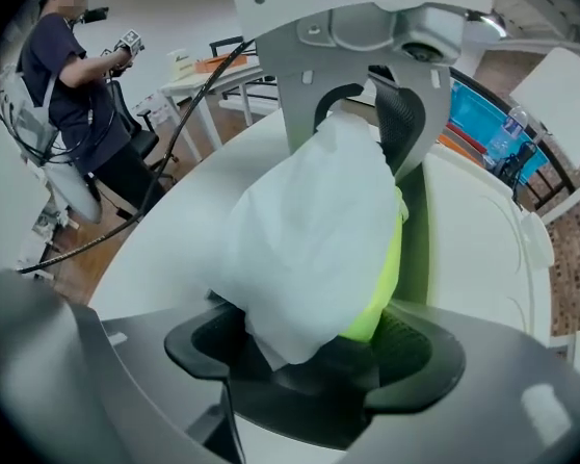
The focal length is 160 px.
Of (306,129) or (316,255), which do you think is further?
(306,129)

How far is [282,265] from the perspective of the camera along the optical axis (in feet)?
0.21

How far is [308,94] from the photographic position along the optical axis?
69 mm

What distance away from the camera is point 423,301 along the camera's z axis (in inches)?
2.82

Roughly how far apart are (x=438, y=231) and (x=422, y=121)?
0.255 feet

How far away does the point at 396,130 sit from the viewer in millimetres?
95

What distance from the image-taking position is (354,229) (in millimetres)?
67

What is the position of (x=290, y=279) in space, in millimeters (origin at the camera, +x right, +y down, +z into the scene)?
(0, 20, 64)

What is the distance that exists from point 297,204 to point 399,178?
10.8 centimetres

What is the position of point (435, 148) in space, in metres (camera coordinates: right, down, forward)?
(0.146, -0.084, 0.108)

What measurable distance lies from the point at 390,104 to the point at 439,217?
3.91 inches

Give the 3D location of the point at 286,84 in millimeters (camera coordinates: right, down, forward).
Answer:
(-4, -80, 66)

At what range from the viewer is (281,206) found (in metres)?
0.07

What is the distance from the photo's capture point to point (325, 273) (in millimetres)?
63

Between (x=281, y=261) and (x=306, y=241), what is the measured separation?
0.01 meters

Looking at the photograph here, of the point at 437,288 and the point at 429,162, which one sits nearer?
the point at 437,288

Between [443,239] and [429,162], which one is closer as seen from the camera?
[443,239]

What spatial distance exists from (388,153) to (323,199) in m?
0.10

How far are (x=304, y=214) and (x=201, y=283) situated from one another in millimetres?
148

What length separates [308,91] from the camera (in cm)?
6.7

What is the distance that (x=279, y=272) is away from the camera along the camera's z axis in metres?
0.07
